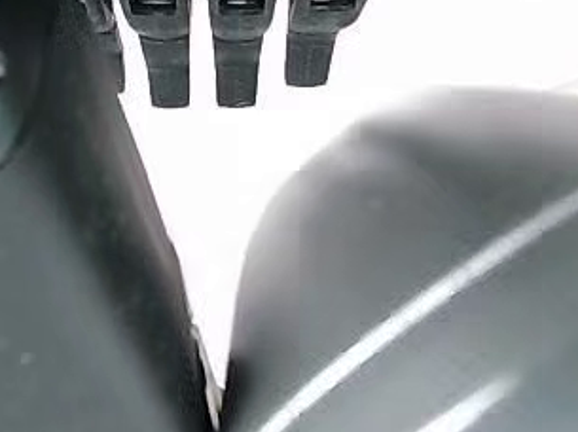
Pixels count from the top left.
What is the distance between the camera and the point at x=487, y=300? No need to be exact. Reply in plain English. 95 millimeters or so.
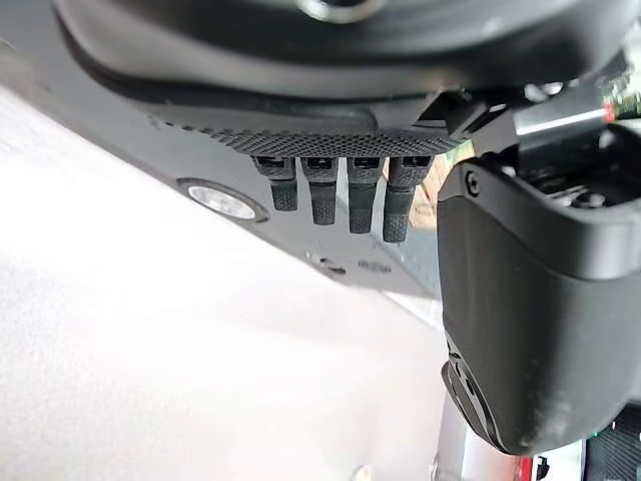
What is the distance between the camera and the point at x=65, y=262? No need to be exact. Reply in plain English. 512 millimeters or so.
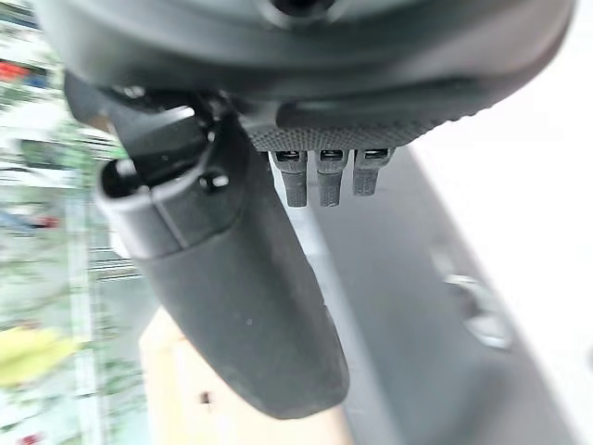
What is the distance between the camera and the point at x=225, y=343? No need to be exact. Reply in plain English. 82 millimeters or so.
